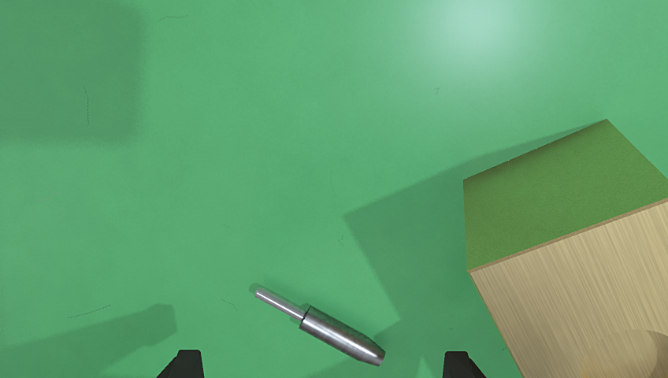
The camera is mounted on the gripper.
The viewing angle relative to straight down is 24°.
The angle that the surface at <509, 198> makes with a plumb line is 0°.
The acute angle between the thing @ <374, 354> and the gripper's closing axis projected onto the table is 27°.
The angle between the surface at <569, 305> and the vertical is 90°.
